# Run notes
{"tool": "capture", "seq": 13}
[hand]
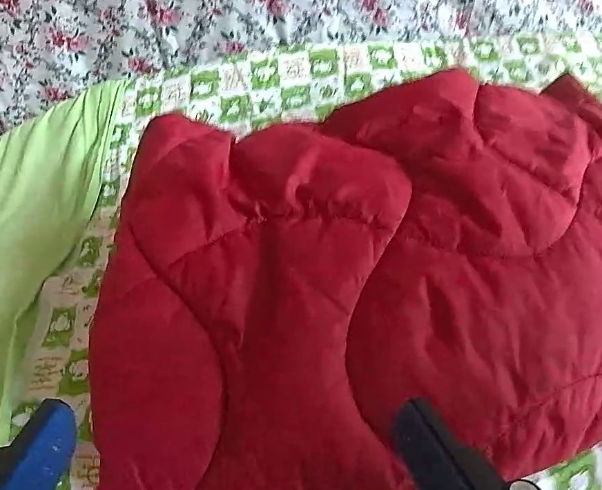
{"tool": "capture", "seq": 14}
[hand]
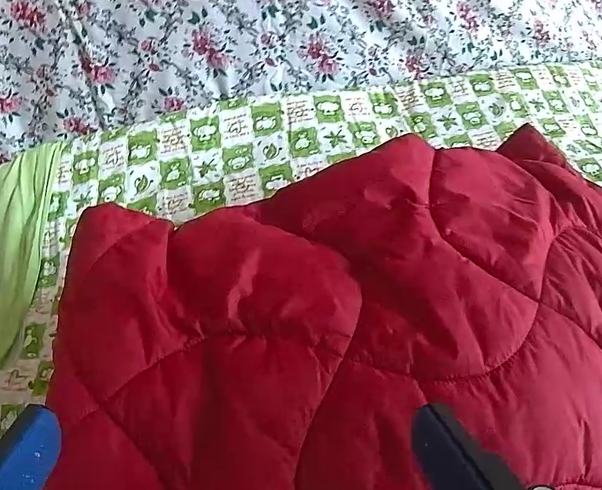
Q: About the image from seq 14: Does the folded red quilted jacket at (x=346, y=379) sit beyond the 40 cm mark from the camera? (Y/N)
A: N.
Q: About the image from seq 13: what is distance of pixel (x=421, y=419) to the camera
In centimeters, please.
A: Roughly 9.9 cm from the viewpoint.
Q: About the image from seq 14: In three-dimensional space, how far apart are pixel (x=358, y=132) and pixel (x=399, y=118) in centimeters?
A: Approximately 6.9 cm.
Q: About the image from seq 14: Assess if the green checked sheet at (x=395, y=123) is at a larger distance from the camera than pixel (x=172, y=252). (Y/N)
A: Y.
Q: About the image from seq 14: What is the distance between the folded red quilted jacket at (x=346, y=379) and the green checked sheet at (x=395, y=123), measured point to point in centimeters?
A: About 41.3 cm, straight-line.
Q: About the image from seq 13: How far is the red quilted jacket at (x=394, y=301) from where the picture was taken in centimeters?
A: Depth: 20.2 cm.
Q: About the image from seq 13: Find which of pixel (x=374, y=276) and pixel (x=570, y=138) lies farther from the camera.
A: My answer is pixel (x=570, y=138).
